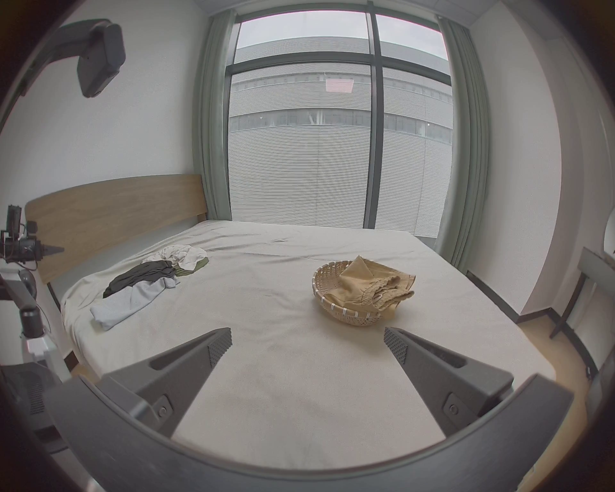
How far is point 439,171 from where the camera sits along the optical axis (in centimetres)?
114.4

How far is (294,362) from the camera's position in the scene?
31.8 centimetres

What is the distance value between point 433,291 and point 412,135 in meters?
1.312

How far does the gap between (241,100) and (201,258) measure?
1.589 m

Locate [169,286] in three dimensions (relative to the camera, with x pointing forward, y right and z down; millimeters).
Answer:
(533, -543, 157)

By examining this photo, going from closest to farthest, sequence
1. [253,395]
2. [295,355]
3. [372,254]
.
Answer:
1. [253,395]
2. [295,355]
3. [372,254]

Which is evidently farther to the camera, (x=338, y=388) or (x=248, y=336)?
(x=248, y=336)

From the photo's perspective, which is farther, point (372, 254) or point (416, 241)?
point (416, 241)

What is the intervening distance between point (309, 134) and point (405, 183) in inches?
37.49

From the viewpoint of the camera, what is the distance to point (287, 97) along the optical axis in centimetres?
120.1

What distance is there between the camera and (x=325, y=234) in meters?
1.179

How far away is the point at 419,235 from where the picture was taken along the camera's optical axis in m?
1.362

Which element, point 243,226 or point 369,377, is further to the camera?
point 243,226

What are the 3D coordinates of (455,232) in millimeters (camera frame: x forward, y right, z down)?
(1174, 1348, -124)

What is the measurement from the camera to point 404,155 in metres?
1.168

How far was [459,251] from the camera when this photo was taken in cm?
119.1

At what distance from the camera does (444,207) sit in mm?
1225

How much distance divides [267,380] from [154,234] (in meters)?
1.333

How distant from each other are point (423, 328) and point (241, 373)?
47.9 cm

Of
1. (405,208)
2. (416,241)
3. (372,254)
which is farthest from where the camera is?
(405,208)

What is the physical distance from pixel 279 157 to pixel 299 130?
0.307m

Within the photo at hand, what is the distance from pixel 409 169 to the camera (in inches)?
47.16

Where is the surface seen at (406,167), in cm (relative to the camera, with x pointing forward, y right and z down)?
(119.6, 85.6, -67.1)
